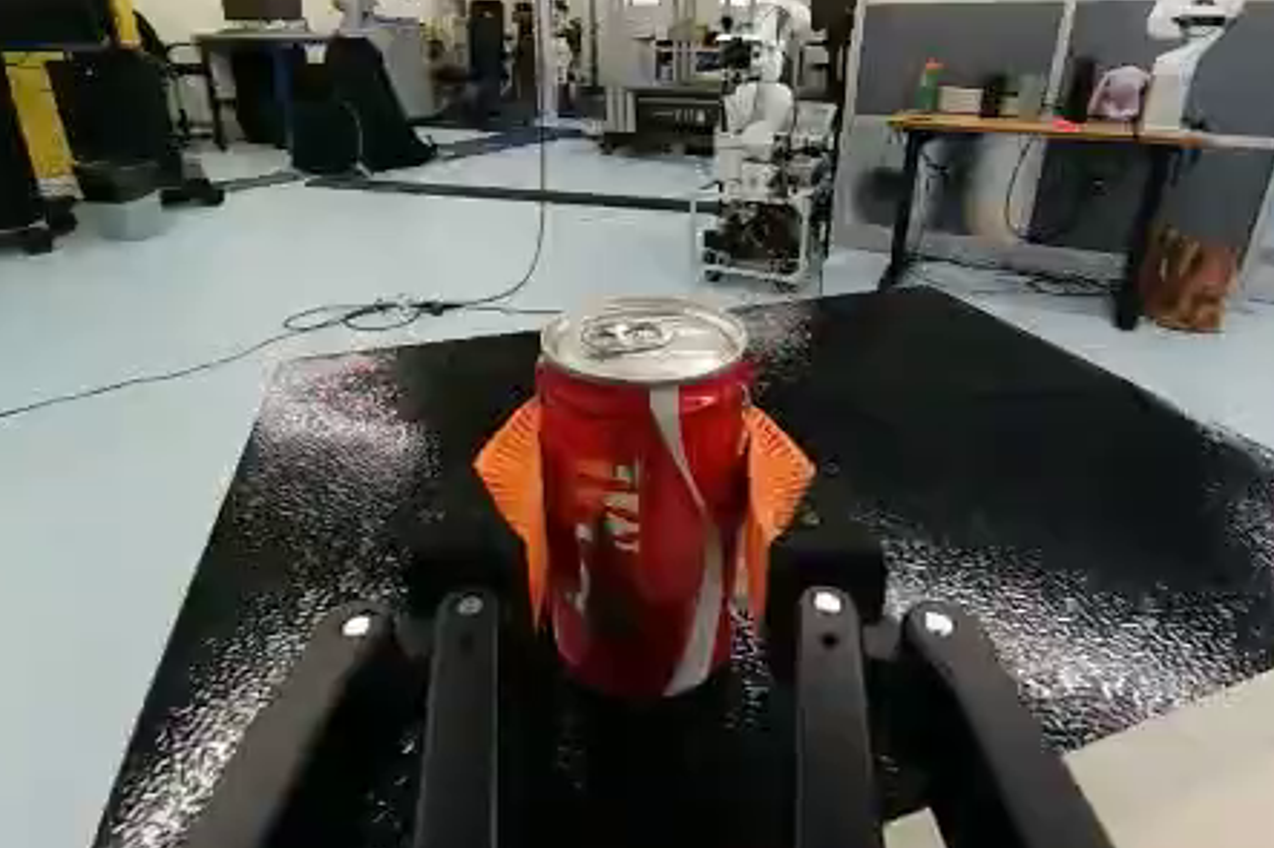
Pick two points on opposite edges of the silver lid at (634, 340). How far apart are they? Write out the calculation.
Real size ≈ 5.5 cm
Edges: (542, 340), (746, 340)
Size in pixels = 746 − 542 = 204 px
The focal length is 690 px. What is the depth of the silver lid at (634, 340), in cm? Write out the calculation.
Distance = focal length × real size ÷ size in pixels = 690 × 5.5 ÷ 204 = 18.6 cm
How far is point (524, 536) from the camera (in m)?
0.145
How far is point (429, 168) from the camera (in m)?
5.531
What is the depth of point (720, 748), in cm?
21.0
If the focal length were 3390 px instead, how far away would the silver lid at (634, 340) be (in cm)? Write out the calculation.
Distance = focal length × real size ÷ size in pixels = 3390 × 5.5 ÷ 204 = 91.4 cm
